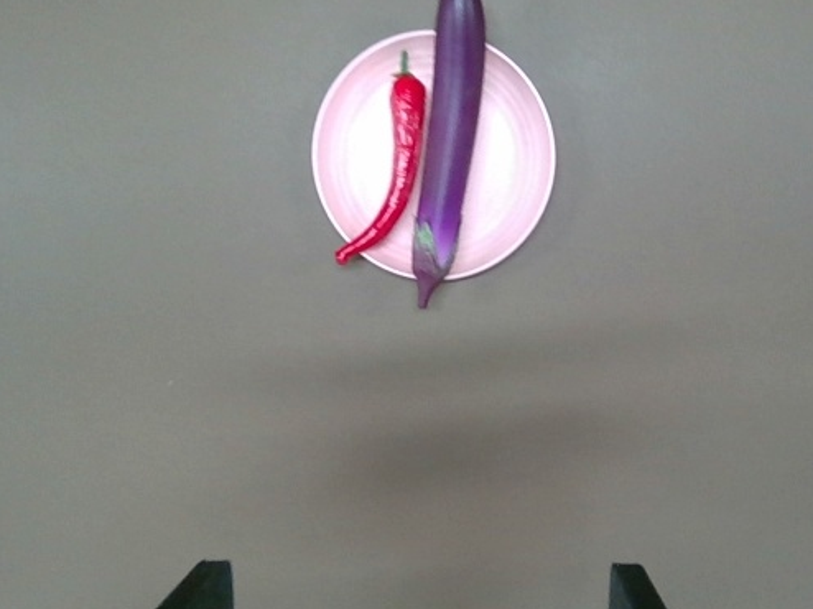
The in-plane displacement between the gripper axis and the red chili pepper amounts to 33 mm to the left and 226 mm up.
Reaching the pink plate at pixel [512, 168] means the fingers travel 50 mm to the right, 170 mm up and 387 mm forward.
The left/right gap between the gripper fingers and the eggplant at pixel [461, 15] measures 8 mm to the right.
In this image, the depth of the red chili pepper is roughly 507 mm.
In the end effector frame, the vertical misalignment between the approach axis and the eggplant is 270 mm up.
